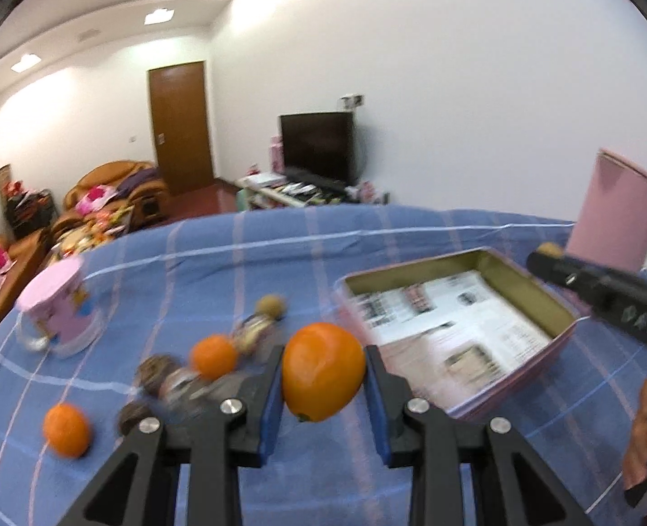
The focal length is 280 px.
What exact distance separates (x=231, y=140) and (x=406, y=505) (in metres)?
3.831

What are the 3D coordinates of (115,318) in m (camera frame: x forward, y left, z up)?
(0.262, 0.253, -0.062)

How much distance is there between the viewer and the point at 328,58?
1.509 metres

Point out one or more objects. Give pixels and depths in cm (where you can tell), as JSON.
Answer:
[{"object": "blue checked cloth", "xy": [287, 246], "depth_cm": 31.8}, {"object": "tall pink cylinder", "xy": [615, 214]}, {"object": "pink cup", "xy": [59, 311]}, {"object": "tray", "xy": [559, 341], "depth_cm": 16.2}]

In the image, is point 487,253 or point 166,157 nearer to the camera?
point 487,253

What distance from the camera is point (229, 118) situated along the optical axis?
312.9 cm

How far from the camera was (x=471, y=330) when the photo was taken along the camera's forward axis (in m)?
0.239

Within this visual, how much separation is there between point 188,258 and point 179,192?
418.7cm

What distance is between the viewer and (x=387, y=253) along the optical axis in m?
0.321

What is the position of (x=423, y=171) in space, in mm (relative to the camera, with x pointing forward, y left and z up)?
(1302, -507, 471)

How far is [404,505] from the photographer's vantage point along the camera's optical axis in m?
0.111

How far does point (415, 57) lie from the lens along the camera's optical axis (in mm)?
1055

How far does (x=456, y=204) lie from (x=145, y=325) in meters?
1.316

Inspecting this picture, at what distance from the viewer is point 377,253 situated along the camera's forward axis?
32.0 cm

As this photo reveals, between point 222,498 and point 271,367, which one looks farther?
point 271,367

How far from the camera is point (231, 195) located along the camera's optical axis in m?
3.529

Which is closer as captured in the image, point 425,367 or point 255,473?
point 255,473

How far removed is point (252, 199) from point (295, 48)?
1351mm
